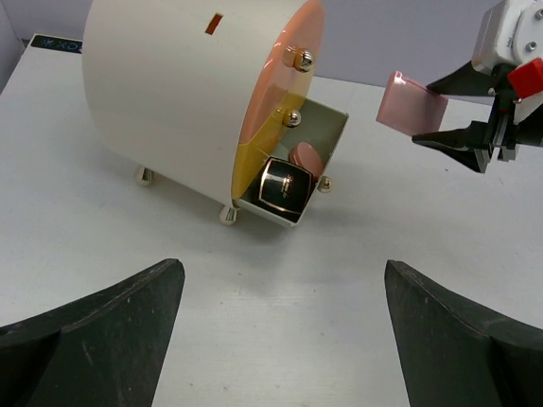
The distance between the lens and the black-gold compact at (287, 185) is 459 millimetres.
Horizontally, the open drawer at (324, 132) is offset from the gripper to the right.
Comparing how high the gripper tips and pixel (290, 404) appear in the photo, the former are higher.
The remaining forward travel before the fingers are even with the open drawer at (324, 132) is 354 millimetres.
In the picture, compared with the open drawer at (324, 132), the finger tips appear lower.
